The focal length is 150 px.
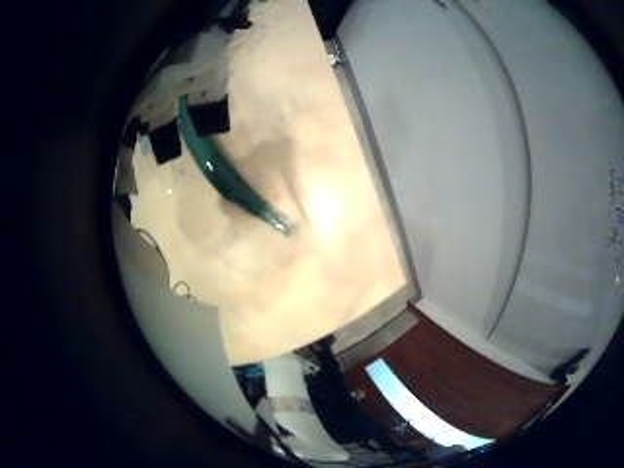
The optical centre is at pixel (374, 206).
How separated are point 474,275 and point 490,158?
2.089ft

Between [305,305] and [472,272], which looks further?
[472,272]

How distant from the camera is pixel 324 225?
0.647ft

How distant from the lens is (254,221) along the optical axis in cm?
15.1

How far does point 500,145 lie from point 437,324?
1.45 m

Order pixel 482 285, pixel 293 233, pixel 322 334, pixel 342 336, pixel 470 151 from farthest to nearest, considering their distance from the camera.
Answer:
pixel 342 336 > pixel 482 285 > pixel 470 151 > pixel 322 334 > pixel 293 233

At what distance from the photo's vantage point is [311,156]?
17.7 centimetres

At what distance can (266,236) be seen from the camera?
0.525 ft

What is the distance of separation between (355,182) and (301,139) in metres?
0.10

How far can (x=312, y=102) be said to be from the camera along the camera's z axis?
0.545 ft

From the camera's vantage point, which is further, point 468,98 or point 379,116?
point 379,116

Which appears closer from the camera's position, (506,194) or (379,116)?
(506,194)

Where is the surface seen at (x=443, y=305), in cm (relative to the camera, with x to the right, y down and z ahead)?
(61.9, 88.2, 106.7)

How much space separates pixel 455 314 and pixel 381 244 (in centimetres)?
131.1

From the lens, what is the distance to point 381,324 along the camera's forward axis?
121.9 centimetres

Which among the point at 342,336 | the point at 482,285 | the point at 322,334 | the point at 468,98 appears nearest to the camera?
the point at 322,334

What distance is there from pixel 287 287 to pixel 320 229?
104 millimetres

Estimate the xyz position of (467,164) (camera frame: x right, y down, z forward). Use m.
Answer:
(0.367, -0.164, 0.505)

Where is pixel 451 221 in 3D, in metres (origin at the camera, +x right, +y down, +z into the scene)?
(0.396, 0.077, 0.695)

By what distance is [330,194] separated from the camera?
19.6 cm

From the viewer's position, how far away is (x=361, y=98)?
857 millimetres

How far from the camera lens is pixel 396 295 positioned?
124.4 cm

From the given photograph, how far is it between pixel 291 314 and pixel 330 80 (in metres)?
0.37
